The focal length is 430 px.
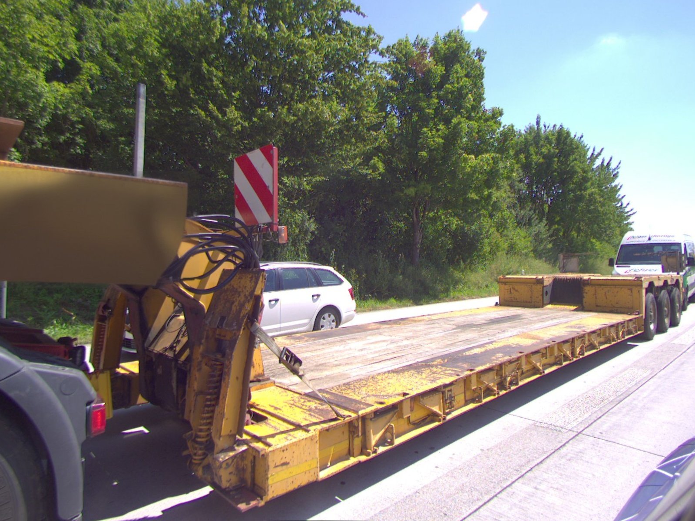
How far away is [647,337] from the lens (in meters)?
8.53

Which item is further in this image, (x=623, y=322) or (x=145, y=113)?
(x=623, y=322)

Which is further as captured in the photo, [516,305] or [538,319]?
[516,305]

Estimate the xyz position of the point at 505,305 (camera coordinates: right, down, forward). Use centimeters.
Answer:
(332, 92, 939)

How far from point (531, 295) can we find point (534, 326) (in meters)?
3.71

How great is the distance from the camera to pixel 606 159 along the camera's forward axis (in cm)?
4051

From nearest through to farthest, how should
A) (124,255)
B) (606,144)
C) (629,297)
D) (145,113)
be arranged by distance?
(124,255) < (145,113) < (629,297) < (606,144)

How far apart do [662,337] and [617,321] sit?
267 centimetres

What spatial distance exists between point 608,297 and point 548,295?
124 centimetres

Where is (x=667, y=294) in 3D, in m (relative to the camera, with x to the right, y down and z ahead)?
(6.63, 0.68, 9.43)

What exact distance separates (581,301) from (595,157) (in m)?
36.4

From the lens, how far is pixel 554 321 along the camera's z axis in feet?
22.2

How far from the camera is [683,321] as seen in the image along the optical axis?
10575mm

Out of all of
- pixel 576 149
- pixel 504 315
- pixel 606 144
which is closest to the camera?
pixel 504 315

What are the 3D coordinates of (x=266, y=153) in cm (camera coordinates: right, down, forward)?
(-48, -60, 247)

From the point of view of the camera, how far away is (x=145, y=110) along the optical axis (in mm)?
2331

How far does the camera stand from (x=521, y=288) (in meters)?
9.77

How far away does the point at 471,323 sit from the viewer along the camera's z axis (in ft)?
21.5

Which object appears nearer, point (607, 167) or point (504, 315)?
point (504, 315)

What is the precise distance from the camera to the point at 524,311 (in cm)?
820

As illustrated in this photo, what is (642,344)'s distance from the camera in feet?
25.8

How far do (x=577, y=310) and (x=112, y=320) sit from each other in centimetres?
802

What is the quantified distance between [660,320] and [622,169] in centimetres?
3655
